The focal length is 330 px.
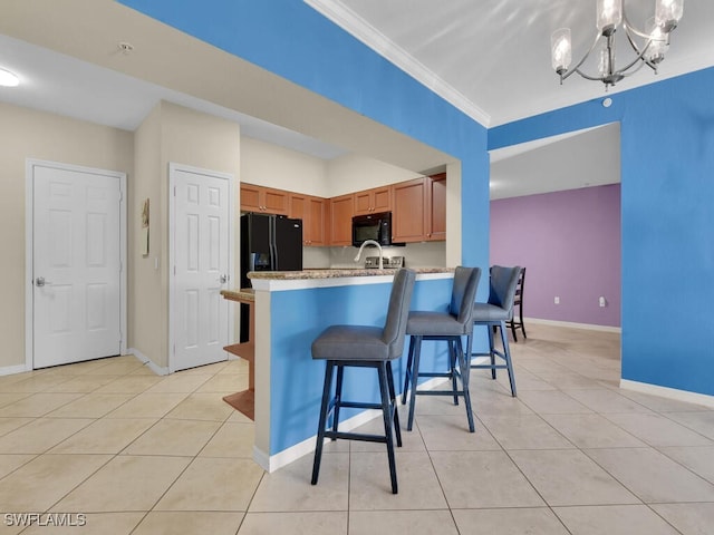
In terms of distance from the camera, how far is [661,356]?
2680 mm

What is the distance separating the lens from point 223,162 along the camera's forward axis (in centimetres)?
364

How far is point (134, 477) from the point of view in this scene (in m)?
1.66

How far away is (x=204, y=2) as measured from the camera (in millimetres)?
1477

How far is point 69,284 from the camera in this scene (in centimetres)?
355

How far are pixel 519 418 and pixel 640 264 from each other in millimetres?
1683

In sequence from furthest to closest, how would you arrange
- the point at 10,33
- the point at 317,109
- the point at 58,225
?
the point at 58,225 > the point at 317,109 > the point at 10,33

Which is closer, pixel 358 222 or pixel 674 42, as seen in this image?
pixel 674 42

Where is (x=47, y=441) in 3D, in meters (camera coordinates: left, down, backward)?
(1.85, 1.04, -1.99)

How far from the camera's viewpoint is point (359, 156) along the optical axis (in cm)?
478

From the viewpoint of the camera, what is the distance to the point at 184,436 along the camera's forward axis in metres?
2.06

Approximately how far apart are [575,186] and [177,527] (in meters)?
6.29

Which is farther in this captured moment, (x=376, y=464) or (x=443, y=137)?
(x=443, y=137)

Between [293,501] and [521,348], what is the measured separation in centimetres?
367

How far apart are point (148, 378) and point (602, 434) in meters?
3.64

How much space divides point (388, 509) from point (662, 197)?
305cm

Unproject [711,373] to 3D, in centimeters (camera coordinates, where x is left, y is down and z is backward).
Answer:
(-266, 80, -250)

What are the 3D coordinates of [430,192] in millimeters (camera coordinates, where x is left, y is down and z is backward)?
(-843, -869, -3844)

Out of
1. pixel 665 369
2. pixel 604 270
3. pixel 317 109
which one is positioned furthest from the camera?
pixel 604 270

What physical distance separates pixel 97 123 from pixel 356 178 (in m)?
3.08

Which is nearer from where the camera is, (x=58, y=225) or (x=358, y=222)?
(x=58, y=225)

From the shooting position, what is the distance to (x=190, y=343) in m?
3.39

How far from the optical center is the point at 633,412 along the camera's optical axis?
238cm
